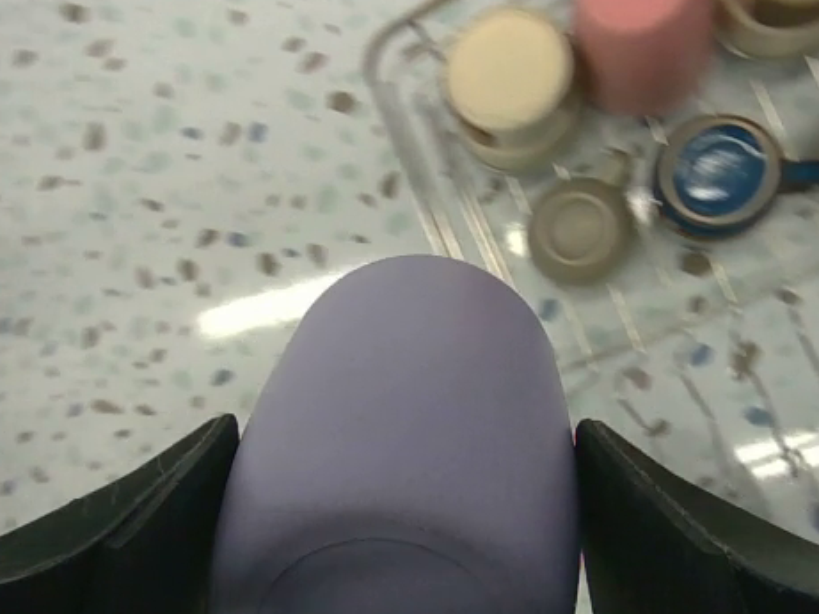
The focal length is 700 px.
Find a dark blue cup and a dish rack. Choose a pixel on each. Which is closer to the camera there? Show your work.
Dark blue cup: at (722, 173), depth ≈ 33.1 cm
Dish rack: at (784, 361), depth ≈ 42.7 cm
Compare the depths: 33.1 < 42.7
Answer: dark blue cup
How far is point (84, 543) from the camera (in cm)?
8.3
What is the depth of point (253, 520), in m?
0.104
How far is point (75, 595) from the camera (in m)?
0.078
